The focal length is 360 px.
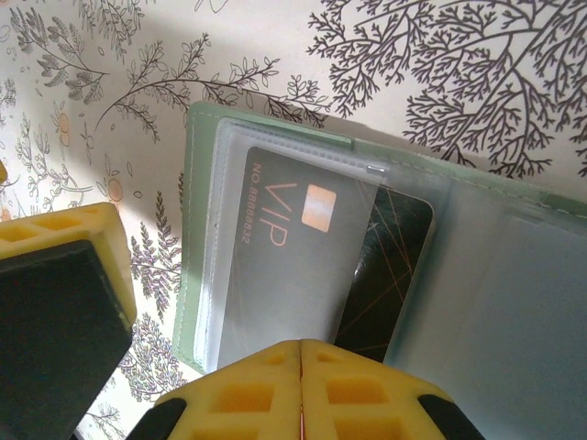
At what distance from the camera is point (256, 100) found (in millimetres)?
114

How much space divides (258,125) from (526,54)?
2.86 inches

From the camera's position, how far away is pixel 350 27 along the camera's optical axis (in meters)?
0.092

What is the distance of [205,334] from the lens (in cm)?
14.8

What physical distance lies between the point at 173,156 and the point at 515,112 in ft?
0.381

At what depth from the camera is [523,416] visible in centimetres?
8.1

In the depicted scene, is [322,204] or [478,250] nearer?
[478,250]

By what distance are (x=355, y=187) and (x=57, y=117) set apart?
18.5 cm

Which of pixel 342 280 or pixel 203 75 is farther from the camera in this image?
pixel 203 75

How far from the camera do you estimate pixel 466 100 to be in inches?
3.12

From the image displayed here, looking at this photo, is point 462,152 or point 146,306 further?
point 146,306

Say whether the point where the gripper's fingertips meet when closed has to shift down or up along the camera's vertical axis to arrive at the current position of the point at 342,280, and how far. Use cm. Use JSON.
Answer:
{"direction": "up", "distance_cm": 1.8}

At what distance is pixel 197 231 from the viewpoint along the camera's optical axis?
141 mm

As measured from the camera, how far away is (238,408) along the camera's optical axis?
0.073m

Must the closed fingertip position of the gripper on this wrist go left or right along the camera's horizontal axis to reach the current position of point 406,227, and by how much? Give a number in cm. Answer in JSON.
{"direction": "right", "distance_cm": 2.6}

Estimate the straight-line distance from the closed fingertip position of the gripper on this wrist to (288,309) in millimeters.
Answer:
24

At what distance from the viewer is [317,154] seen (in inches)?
3.99

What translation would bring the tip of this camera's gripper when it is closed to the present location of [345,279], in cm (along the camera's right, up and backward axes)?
(1.3, 1.9, -0.8)

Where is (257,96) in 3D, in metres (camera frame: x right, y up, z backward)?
(-0.012, 0.039, -0.113)

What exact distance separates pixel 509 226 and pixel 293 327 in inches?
2.75

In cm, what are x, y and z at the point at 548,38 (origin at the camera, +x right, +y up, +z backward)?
(4.9, 3.5, -6.9)

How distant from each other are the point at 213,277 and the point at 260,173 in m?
0.049

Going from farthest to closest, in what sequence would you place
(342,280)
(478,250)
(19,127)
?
(19,127)
(342,280)
(478,250)

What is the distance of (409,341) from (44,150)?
229mm

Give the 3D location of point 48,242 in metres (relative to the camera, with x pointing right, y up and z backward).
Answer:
(-0.059, -0.005, -0.085)

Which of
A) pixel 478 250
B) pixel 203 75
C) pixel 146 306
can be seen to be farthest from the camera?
pixel 146 306

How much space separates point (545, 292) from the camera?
0.243 feet
